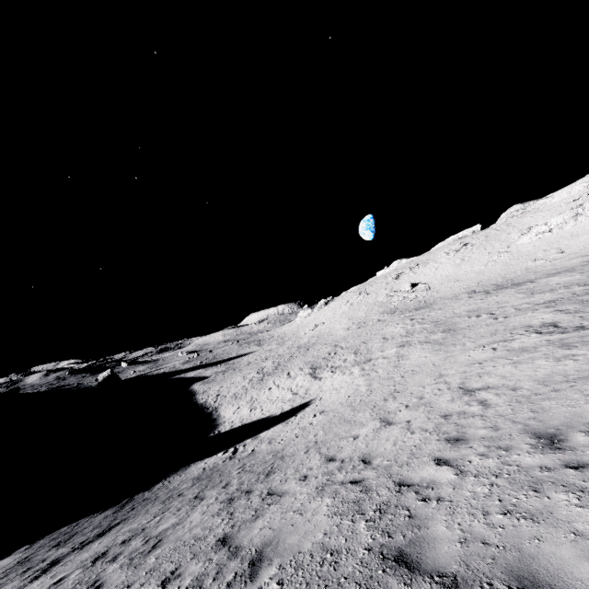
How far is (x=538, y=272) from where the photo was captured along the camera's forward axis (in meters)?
33.5

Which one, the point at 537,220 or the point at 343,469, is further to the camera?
the point at 537,220

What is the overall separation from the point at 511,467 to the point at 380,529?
101 inches

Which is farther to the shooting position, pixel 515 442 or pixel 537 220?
pixel 537 220

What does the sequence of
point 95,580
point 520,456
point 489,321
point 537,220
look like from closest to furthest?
point 520,456
point 95,580
point 489,321
point 537,220

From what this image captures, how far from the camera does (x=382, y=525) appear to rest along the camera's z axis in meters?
4.82

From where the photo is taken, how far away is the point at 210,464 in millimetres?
16500

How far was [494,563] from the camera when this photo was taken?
3.39 m

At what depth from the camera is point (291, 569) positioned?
447 cm

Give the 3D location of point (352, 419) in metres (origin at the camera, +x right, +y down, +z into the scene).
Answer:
(2.73, 5.92, 13.99)

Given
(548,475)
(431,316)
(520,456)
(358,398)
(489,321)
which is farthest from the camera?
(431,316)

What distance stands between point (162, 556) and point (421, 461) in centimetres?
626

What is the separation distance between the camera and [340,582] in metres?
3.88

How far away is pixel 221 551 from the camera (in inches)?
233

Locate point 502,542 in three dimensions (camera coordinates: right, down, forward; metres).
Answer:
(2.58, 3.07, 3.65)

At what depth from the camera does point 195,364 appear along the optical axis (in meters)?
72.6

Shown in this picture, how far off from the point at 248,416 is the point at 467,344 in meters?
18.1

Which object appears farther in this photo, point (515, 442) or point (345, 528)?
point (515, 442)

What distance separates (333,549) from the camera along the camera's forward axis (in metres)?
4.61

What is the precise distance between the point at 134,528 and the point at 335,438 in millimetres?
7519

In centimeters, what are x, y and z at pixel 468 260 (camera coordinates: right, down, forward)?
(3033, -584, 5122)

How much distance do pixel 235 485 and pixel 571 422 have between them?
399 inches

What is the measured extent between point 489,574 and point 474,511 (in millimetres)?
1262
